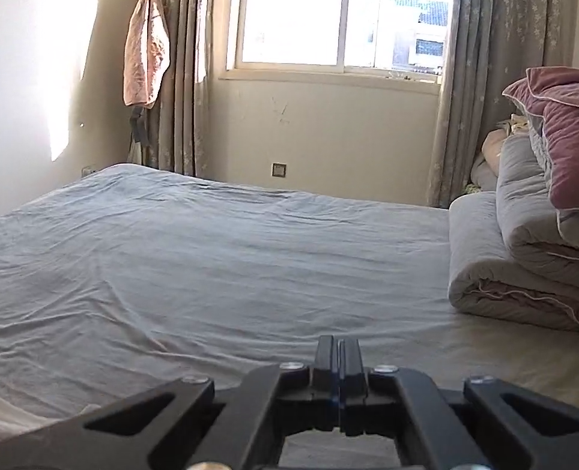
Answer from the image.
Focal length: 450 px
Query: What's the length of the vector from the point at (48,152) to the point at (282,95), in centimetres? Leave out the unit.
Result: 142.9
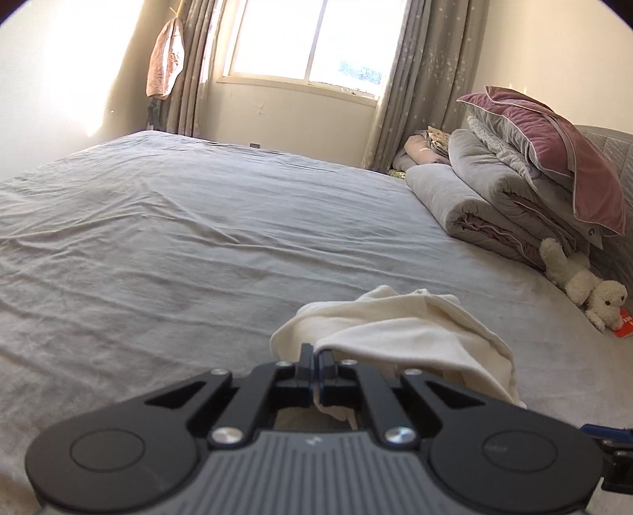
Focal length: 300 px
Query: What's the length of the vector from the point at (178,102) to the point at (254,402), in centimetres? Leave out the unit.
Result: 263.0
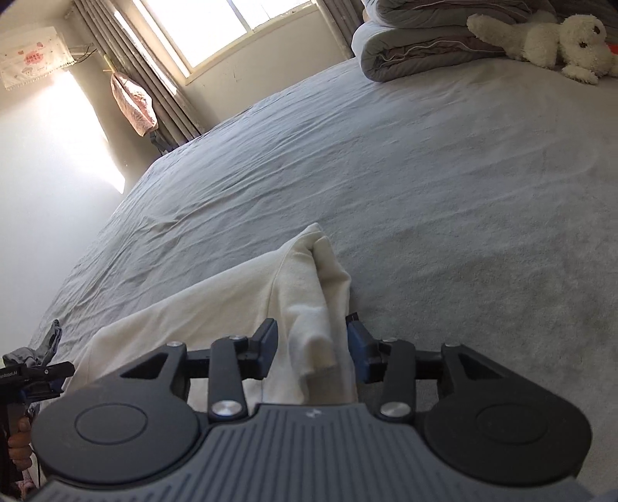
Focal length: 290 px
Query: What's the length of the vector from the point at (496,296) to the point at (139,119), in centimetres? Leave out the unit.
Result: 269.1
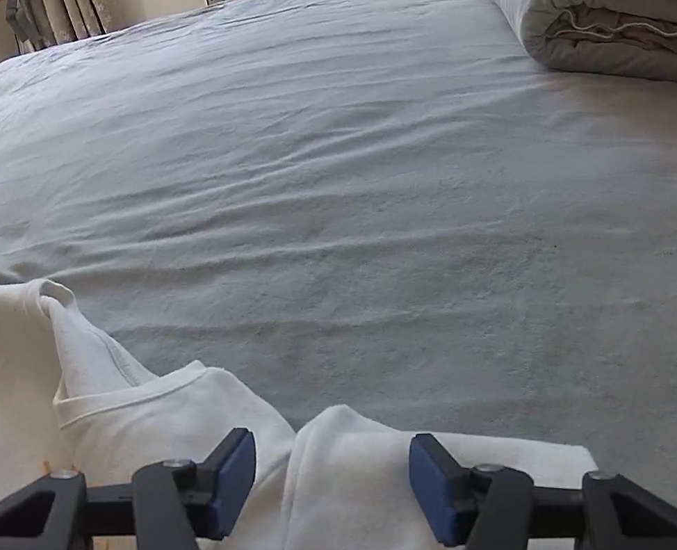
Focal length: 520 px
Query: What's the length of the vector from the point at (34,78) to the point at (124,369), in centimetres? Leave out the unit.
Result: 117.5
